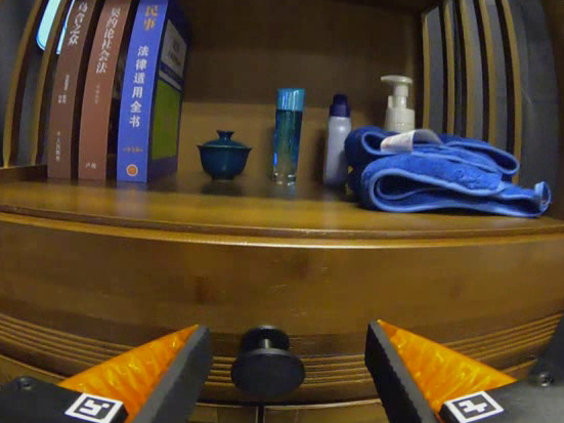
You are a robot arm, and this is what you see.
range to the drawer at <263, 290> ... 0.175 meters
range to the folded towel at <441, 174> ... 0.244 meters
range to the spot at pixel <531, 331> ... 0.200 meters
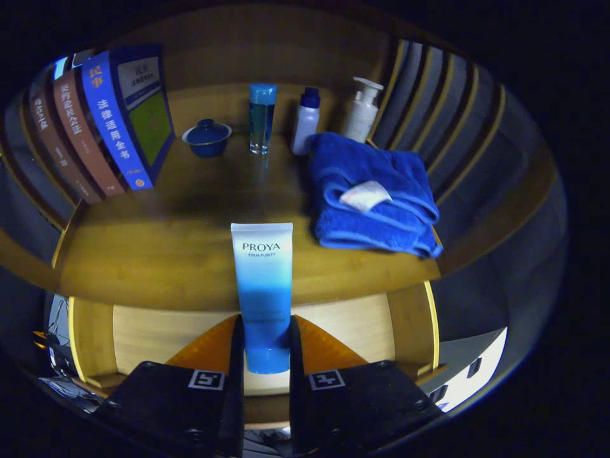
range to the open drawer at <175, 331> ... 0.230 meters
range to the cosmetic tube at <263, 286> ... 0.112 meters
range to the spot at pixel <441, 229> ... 0.261 meters
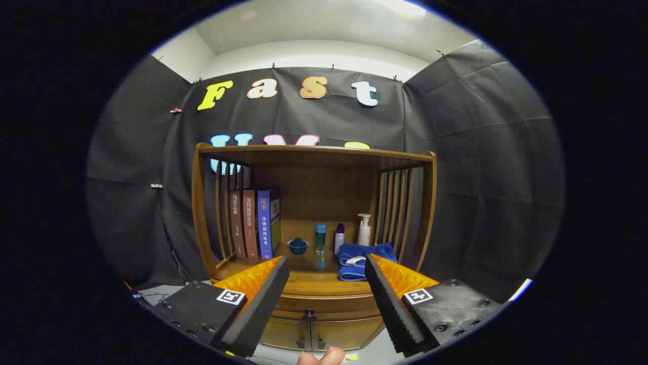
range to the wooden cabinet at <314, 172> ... 0.644 meters
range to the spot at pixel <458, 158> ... 0.655 meters
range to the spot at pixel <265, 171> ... 0.627 meters
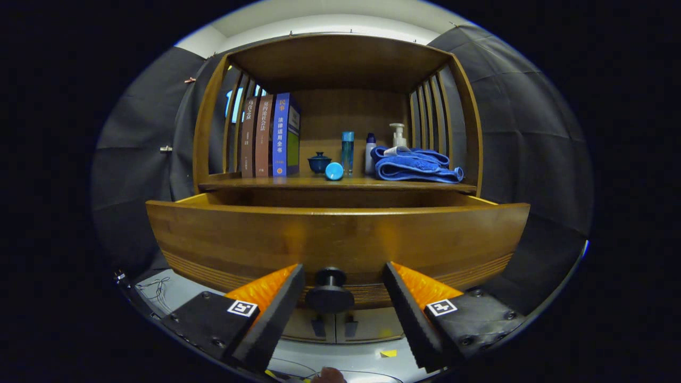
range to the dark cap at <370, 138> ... 0.480 meters
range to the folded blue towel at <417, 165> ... 0.298 meters
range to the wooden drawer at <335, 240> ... 0.141 meters
